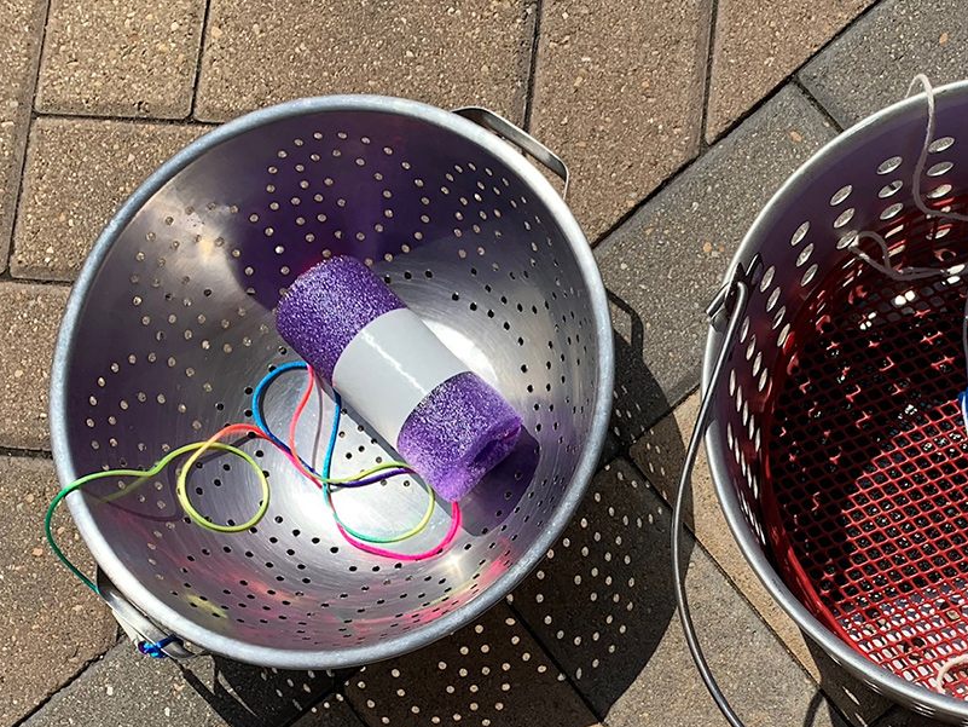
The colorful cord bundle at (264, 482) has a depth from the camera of 0.89 m.
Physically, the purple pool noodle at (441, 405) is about 0.14 m in length.
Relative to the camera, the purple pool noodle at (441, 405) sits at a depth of 0.84 m.
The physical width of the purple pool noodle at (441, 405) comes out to 0.05 m.
